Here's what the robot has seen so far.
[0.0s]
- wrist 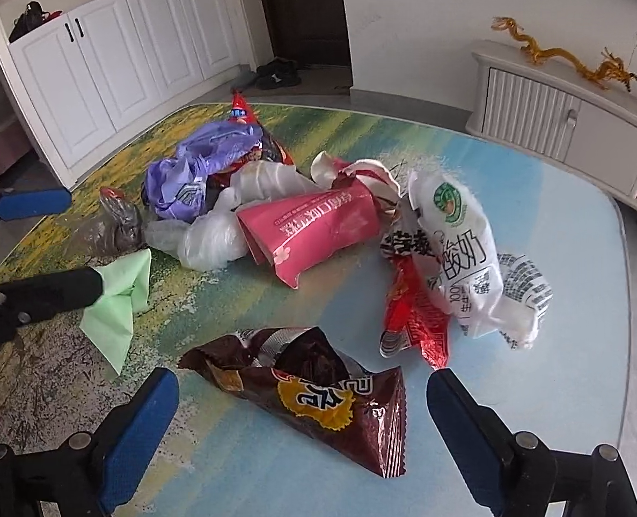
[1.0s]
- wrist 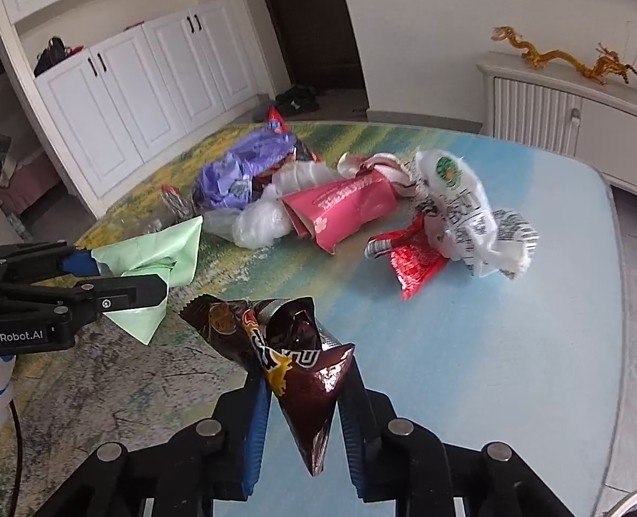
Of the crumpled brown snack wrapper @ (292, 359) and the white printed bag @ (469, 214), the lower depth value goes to the crumpled brown snack wrapper.
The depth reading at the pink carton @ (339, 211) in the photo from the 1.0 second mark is 22.5 cm.
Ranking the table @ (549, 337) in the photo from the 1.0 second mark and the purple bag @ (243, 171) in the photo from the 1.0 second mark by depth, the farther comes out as the purple bag.
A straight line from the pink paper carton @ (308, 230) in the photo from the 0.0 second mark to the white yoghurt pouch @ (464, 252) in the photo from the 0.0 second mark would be 8.2 cm long.
